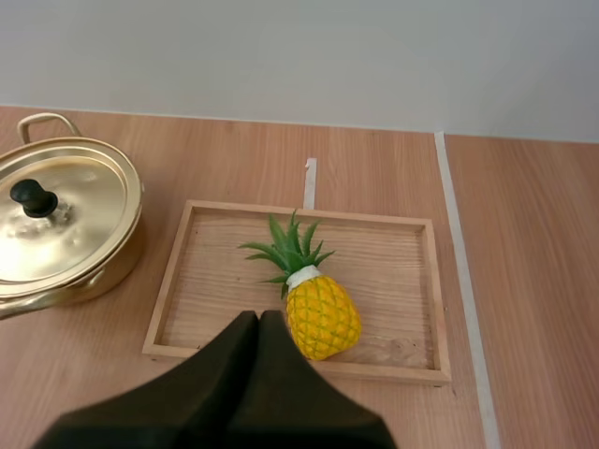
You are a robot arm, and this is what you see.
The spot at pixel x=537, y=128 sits 47 cm from the camera.
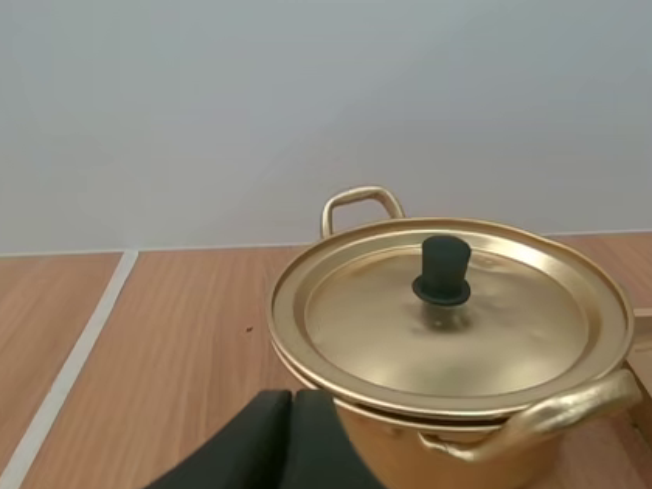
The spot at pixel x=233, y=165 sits 48 cm from the camera.
